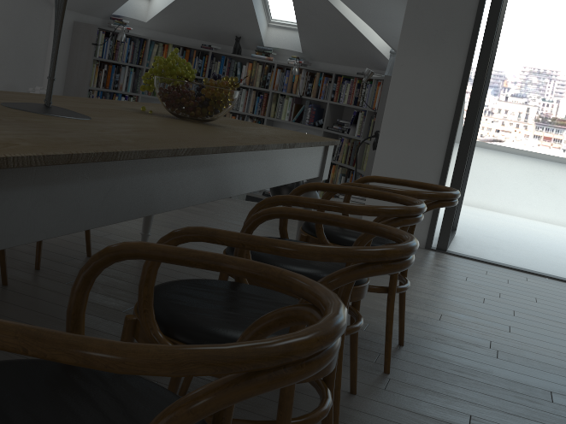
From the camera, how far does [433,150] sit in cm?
581

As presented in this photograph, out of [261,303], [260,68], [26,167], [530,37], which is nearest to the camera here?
[26,167]

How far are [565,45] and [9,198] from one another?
21868 millimetres

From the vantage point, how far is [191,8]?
10080 mm

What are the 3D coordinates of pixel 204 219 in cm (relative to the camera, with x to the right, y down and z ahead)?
(-56, 5, 536)

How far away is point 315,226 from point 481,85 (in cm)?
324

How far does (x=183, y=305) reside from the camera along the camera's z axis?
65.4 inches

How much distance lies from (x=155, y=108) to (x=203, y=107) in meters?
0.67

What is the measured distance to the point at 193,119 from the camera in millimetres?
3022

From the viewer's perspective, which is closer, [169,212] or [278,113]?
[169,212]

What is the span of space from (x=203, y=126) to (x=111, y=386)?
186cm

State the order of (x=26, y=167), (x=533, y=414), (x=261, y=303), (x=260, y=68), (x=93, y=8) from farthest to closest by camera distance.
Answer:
1. (x=260, y=68)
2. (x=93, y=8)
3. (x=533, y=414)
4. (x=261, y=303)
5. (x=26, y=167)

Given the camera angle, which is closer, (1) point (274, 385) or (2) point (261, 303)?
(1) point (274, 385)

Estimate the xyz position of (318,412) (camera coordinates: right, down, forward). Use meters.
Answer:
(0.08, 0.44, 1.67)

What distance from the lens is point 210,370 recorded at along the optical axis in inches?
30.4

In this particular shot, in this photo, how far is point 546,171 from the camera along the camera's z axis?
9.32 meters

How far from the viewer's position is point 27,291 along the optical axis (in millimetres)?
3080

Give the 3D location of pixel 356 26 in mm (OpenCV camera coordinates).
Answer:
(888, -2255, 9202)

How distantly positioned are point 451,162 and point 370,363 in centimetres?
694

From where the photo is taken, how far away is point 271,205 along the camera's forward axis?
2195 mm

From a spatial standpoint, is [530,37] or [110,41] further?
[530,37]

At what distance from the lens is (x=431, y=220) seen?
586 cm

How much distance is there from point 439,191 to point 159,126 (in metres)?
1.29
